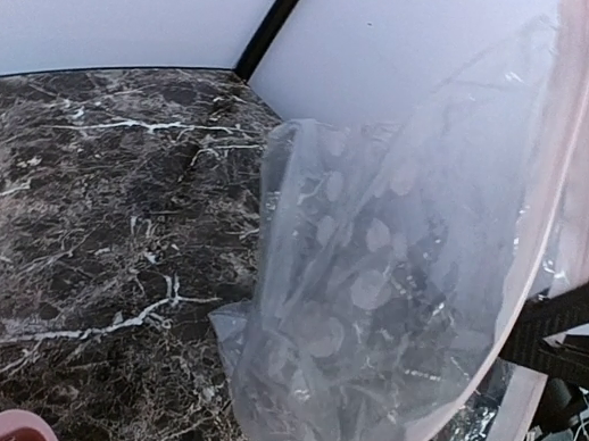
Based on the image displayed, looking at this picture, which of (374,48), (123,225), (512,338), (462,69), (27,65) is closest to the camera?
(512,338)

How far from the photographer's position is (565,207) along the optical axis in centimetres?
11.3

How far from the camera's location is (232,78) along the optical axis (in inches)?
27.68

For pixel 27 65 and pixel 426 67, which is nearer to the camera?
pixel 27 65

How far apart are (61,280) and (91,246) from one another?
4.8 cm

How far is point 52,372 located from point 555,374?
30.2cm

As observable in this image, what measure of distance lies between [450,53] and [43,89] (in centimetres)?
60.9

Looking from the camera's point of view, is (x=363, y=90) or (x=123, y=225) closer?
(x=123, y=225)

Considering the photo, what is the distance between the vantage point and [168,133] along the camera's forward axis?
49.1cm

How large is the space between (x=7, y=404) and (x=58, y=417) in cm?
3.9

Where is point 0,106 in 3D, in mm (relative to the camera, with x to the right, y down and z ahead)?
(-341, -138, 353)

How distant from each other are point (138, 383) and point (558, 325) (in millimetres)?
277

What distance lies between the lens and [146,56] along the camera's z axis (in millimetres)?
584

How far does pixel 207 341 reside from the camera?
1.065ft

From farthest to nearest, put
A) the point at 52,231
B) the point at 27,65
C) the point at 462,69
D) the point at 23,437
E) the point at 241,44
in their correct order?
the point at 241,44
the point at 462,69
the point at 27,65
the point at 52,231
the point at 23,437

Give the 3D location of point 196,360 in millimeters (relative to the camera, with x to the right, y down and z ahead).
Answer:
(-83, 117, 306)

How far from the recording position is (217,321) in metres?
0.341

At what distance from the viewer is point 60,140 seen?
378 millimetres

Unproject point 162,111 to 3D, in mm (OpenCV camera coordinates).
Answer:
(-185, -154, 514)

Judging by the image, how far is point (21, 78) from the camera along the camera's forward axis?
1.306ft

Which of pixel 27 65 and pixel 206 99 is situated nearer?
pixel 27 65

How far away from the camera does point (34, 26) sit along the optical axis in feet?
1.287

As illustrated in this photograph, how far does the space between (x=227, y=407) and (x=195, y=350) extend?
0.184 feet
